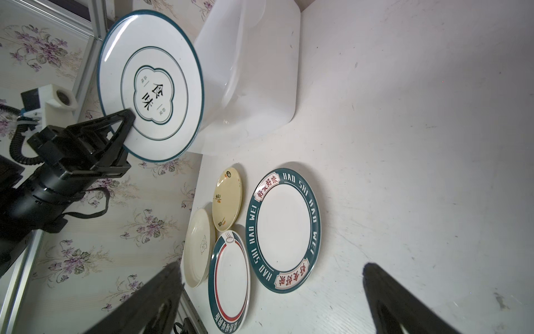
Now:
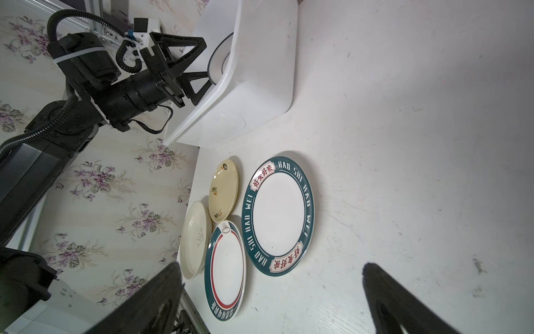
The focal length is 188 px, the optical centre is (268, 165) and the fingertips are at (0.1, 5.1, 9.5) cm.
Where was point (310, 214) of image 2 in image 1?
[316, 231]
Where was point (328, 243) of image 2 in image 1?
[335, 262]
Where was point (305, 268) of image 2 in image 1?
[312, 286]
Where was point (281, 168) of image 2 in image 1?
[286, 180]
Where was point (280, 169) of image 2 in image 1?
[285, 181]
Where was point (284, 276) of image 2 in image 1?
[289, 294]
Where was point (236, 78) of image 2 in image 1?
[238, 93]
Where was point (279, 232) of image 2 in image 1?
[284, 246]
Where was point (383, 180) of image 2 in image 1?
[393, 200]
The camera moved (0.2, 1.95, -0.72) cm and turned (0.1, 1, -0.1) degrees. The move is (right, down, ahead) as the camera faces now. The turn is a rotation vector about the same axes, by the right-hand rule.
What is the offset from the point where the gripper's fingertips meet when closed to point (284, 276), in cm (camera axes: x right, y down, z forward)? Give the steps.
Match in image 1: (289, 294)
Lens distortion: small, but non-square pixels can throw off triangulation
Depth by eye ≈ 29.4 cm
Right of the camera ≈ 2.5 cm
Down from the camera ≈ 16.2 cm
Offset = (right, down, depth) - fingertips = (2.5, 16.2, 29.4) - (0.1, 5.1, 9.5) = (2.4, 11.1, 19.9) cm
Is that point where the fingertips would close? no
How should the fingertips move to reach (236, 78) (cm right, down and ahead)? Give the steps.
Match in image 1: (238, 93)
Lens distortion: small, but non-square pixels can throw off triangulation
Depth by eye ≈ 27.1 cm
Right of the camera ≈ -4.6 cm
Down from the camera ≈ -11.7 cm
Offset = (right, down, depth) - fingertips = (-4.6, -11.7, 27.1) - (0.1, 5.1, 9.5) = (-4.7, -16.8, 17.6) cm
Is that point where the fingertips would close? no
